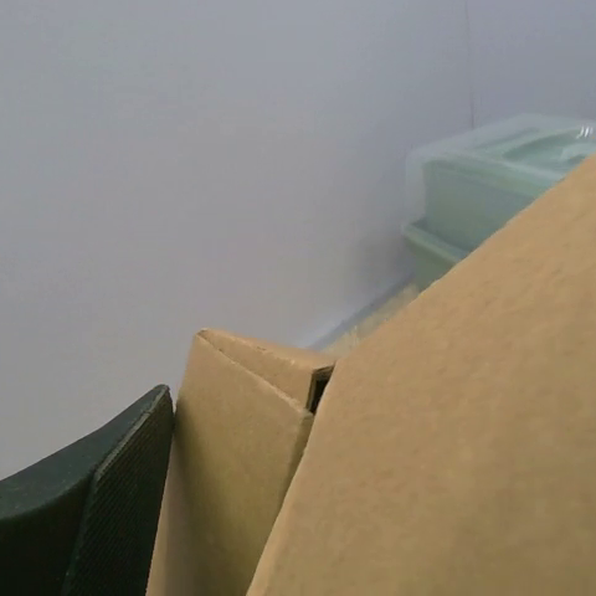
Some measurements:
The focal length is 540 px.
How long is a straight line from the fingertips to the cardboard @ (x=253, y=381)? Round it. 4 centimetres
